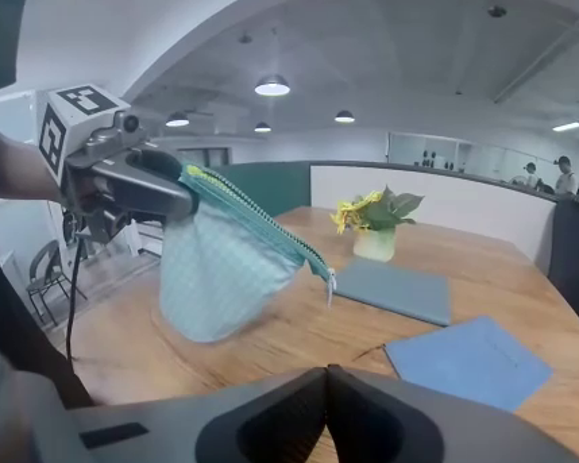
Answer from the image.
<question>Distance of the pale teal checked zipper pouch at pixel (216, 271) from the lens?</question>
<answer>about 201 millimeters</answer>
<question>camera to the point at (285, 220) longer than camera to the point at (166, 116)?</question>
<answer>no</answer>
<question>I need to know which of the point at (285, 200) and the point at (204, 262) is farther from the camera.</question>
<answer>the point at (285, 200)</answer>
<question>What's the camera's distance to the point at (219, 130)?</question>
<answer>about 4842 millimeters</answer>
<question>Which is nearer to us in this shot, the point at (362, 127) or the point at (284, 253)?</question>
<answer>the point at (284, 253)</answer>
